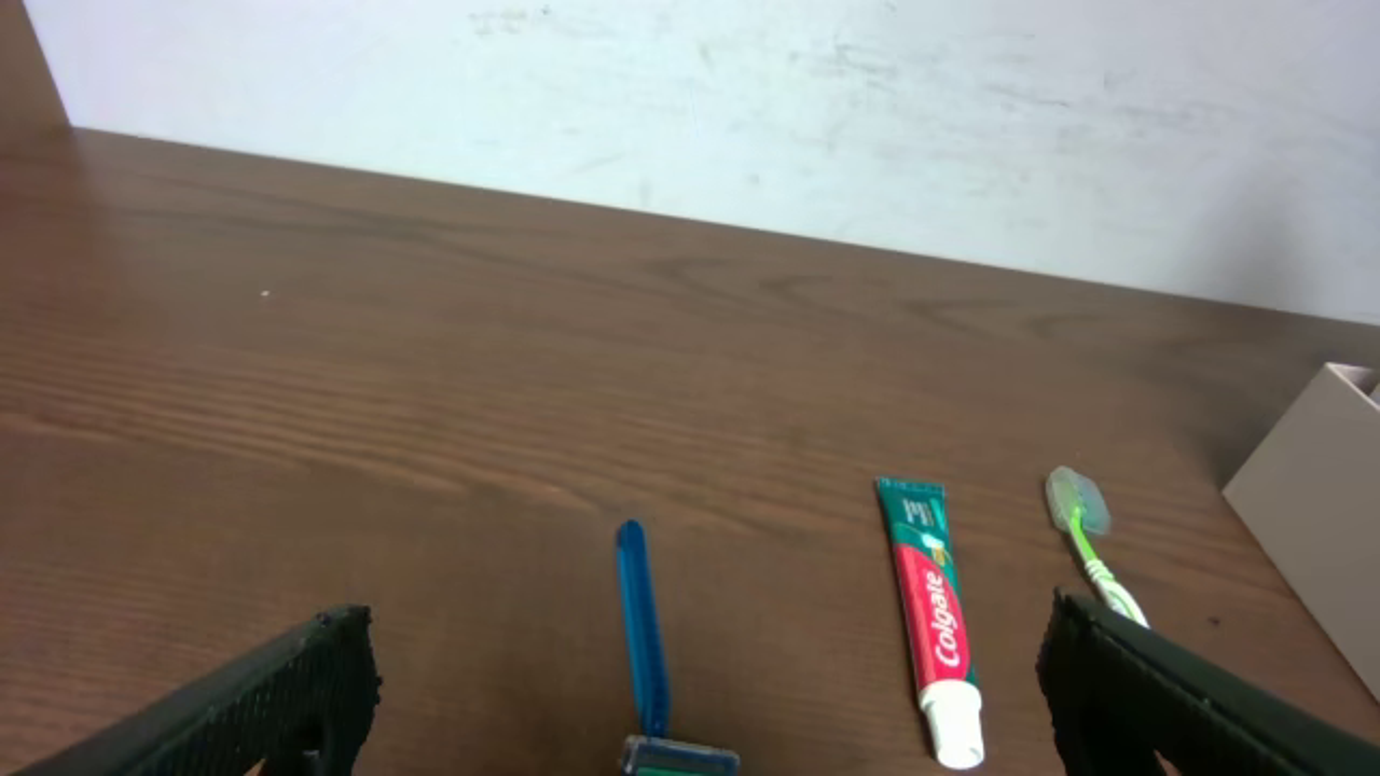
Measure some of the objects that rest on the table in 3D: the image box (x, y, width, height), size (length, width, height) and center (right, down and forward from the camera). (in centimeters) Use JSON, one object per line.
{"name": "red toothpaste tube", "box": [878, 479, 105, 291], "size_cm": [13.3, 2.7, 1.6], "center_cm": [9.9, 9.1, 29.3]}

